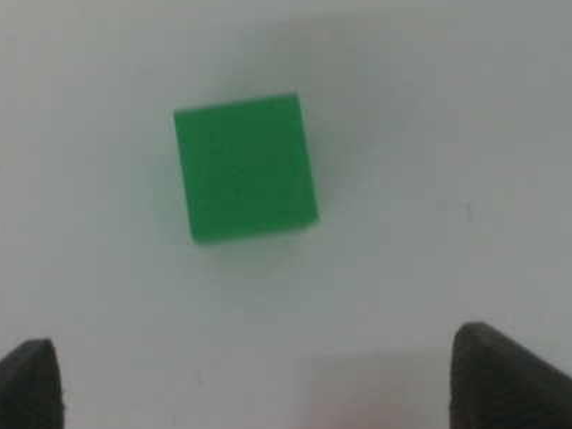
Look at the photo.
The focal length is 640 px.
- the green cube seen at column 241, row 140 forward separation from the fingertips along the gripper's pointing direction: 0.15 m
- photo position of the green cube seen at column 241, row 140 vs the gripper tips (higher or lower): higher
